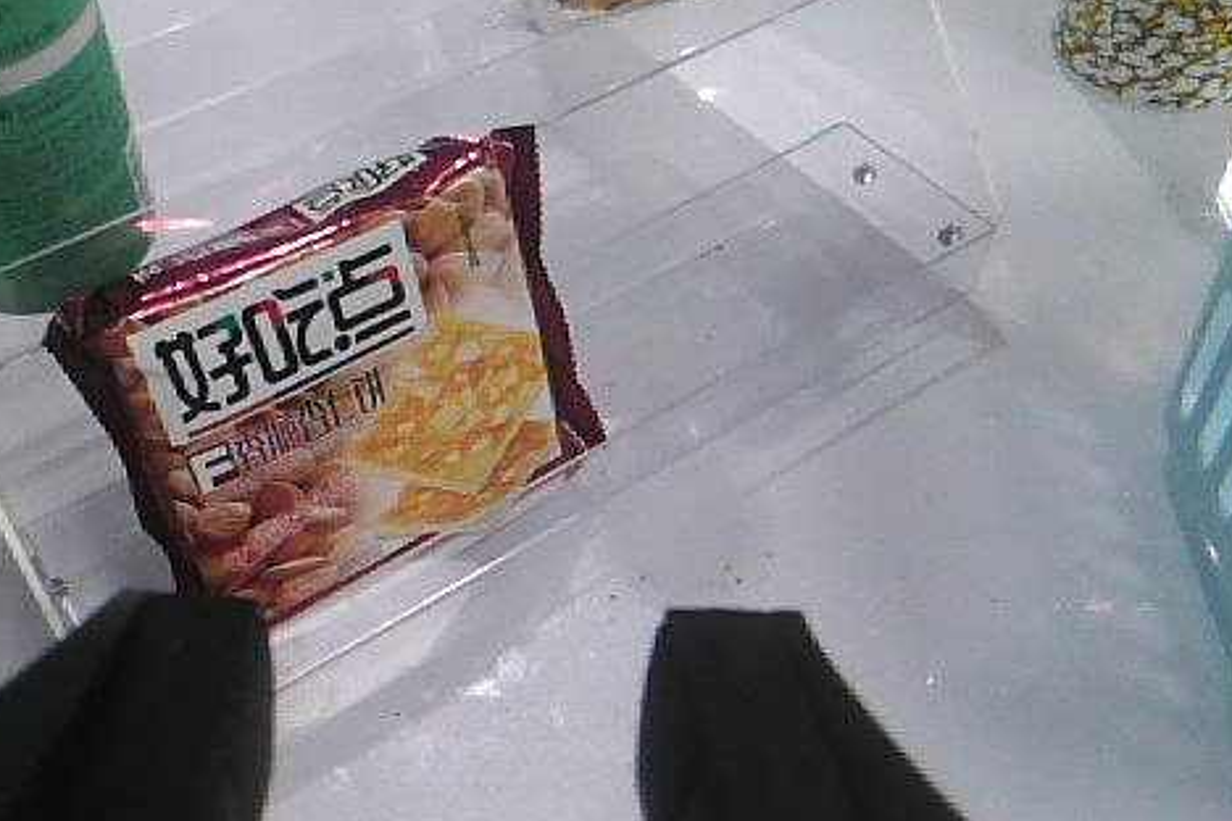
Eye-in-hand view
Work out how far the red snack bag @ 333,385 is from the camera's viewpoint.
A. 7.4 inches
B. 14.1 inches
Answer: B. 14.1 inches
